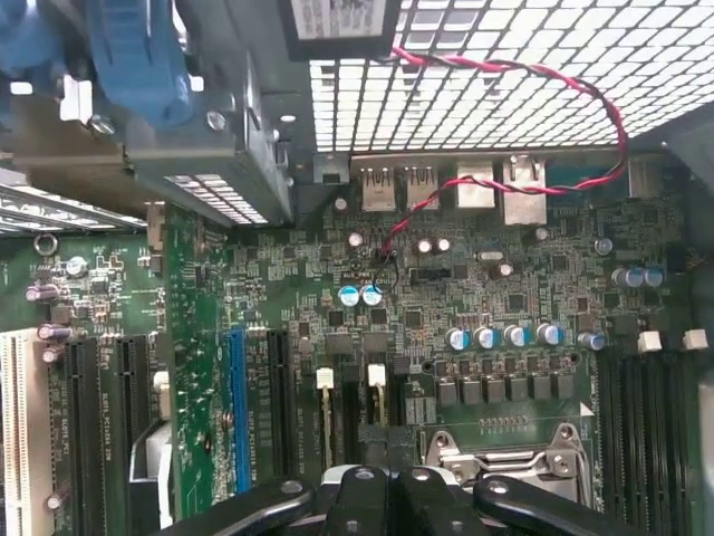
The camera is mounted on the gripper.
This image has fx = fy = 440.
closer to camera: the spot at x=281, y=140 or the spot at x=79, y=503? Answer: spot at x=281, y=140
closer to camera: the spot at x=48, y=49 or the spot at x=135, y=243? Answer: spot at x=48, y=49
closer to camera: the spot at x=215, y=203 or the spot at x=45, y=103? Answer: spot at x=45, y=103
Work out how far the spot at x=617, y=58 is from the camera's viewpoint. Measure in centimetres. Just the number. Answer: 9.3
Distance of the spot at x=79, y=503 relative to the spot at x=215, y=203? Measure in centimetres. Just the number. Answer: 14.0
